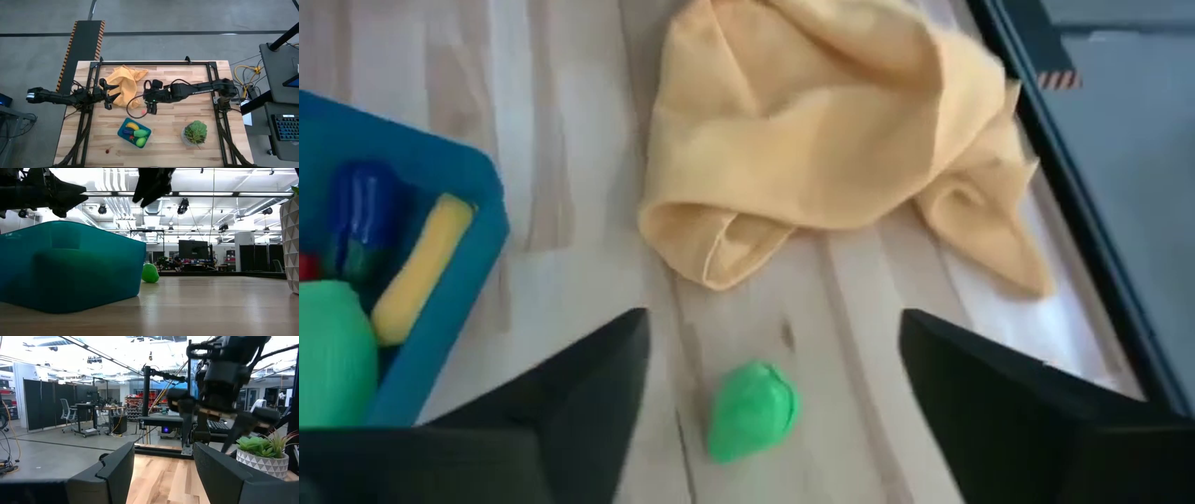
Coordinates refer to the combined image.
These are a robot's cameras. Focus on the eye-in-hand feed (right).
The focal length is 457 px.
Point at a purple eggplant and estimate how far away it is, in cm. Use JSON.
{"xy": [361, 210], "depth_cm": 24.8}
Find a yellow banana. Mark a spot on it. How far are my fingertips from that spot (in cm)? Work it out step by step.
Where the fingertips would meet: pixel (788, 327), depth ≈ 10.9 cm
Yellow banana: pixel (424, 266), depth ≈ 25.0 cm
Forward = object depth - fingertip depth = 25.0 - 10.9 = 14.1 cm
Right of the fingertips ≈ -18.8 cm
Down from the fingertips ≈ -0.9 cm
Straight-line distance = sqrt(forward^2 + right^2 + down^2) = sqrt(14.1^2 + (-18.8)^2 + (-0.9)^2) = 23.5 cm
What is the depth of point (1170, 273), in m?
1.599
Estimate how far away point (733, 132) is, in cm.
31.8
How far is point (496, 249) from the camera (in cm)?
28.3
